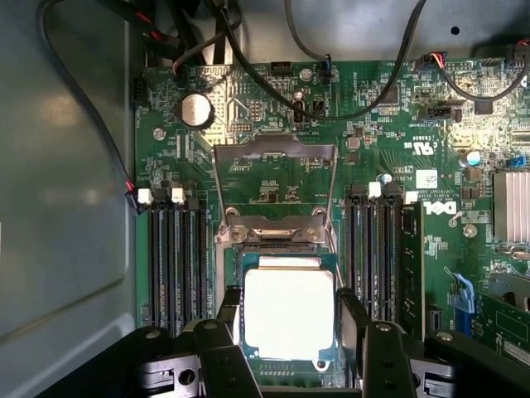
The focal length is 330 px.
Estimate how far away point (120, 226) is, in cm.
19.6
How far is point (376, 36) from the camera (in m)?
0.219
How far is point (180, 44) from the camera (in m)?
0.178
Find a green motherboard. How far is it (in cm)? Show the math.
Location: (398, 177)
Opposite edges: (143, 213), (502, 213)
Apparent size = 502 - 143 = 359 px
Real size ≈ 22.1 cm
Distance = focal length × real size / apparent size = 330 × 22.1 / 359 = 20.3 cm
